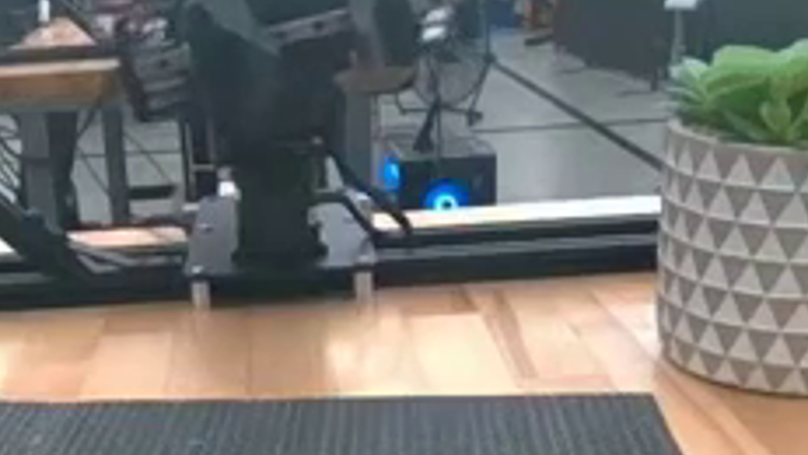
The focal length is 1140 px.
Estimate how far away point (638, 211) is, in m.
0.816
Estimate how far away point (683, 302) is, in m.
0.588
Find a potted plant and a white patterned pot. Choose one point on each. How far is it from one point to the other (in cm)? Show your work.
Potted plant: pixel (806, 141), depth ≈ 53.8 cm
White patterned pot: pixel (799, 225), depth ≈ 53.0 cm
Gap across the image ≈ 4.1 cm
Depth gap = 53.8 − 53.0 = 0.8 cm
Straight-line distance = √(gap across the image² + depth gap²) = √(4.1² + 0.8²) = 4.2 cm
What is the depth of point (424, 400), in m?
0.591
